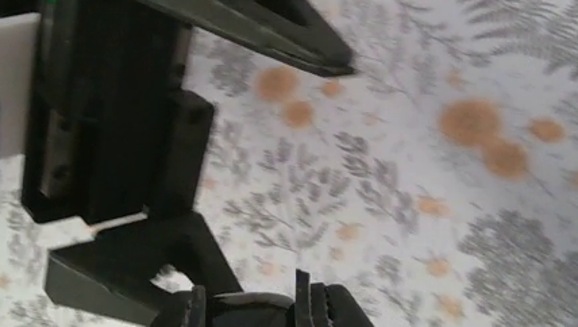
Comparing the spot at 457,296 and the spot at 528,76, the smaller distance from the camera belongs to the spot at 457,296.
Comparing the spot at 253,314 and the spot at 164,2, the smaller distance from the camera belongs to the spot at 253,314.
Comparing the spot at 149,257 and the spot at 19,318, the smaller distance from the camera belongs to the spot at 149,257.
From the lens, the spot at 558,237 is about 41.3 centimetres away.
